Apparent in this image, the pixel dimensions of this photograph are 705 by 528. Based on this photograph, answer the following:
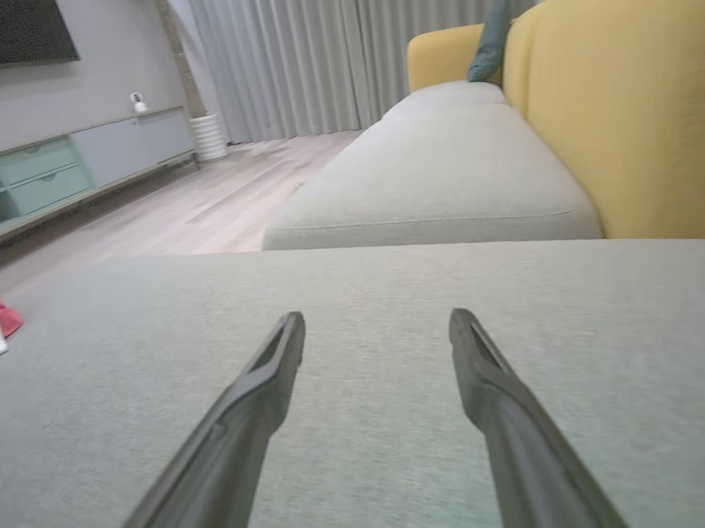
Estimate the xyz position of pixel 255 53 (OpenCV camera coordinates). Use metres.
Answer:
(-0.913, -1.995, 3.632)

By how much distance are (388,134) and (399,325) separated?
0.899 metres

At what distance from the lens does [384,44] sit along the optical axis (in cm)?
333.8

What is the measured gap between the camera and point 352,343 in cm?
24.7

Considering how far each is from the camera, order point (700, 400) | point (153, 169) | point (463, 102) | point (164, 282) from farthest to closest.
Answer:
point (153, 169), point (463, 102), point (164, 282), point (700, 400)

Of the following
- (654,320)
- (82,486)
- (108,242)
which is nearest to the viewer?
(82,486)

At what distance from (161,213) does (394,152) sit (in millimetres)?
1780

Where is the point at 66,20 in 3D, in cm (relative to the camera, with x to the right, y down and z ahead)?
(-182.9, -156.3, 243.2)

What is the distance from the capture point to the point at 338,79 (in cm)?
356.6

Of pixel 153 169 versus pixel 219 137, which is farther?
pixel 219 137

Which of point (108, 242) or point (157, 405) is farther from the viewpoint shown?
point (108, 242)

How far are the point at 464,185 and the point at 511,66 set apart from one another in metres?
1.471

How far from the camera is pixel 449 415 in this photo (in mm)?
183

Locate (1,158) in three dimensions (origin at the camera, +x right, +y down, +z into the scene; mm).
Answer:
(-1692, -512, 1805)

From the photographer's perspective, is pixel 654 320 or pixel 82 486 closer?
pixel 82 486

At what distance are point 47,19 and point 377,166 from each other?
2710mm

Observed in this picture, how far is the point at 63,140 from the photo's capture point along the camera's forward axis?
6.864 feet

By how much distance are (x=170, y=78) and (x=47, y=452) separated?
375.7 cm

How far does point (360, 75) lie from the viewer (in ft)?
11.481

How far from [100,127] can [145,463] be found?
8.857 feet

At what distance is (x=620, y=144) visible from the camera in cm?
49.1

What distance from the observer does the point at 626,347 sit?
0.201 m

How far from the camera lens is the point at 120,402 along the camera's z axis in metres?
0.242
